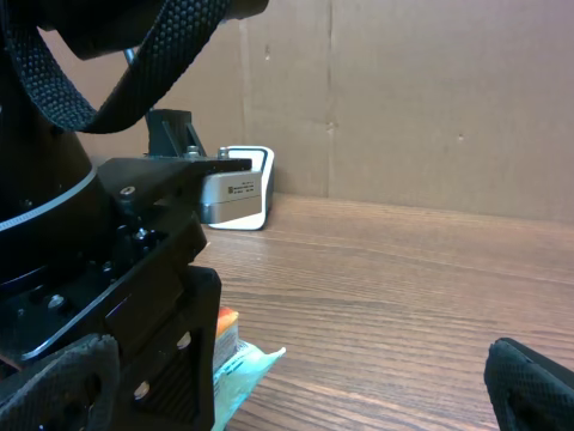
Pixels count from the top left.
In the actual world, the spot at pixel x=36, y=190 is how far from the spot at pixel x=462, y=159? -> 22.1in
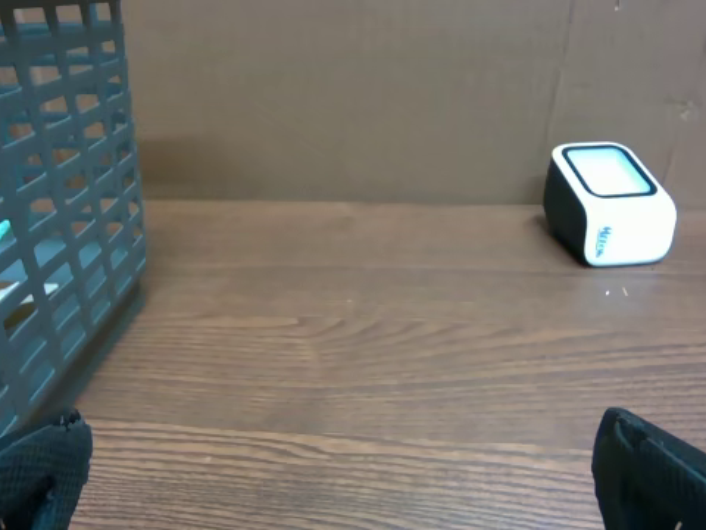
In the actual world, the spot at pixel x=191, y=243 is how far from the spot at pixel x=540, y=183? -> 16.9in
